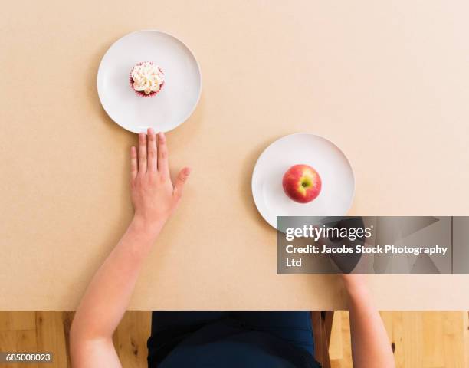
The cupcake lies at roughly 1169mm from the camera.
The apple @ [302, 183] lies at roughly 1166mm from the camera.
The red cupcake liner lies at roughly 1181mm from the camera.
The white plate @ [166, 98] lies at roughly 1197mm from the camera.
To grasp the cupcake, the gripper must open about 65mm.
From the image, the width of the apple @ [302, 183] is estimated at 71mm.
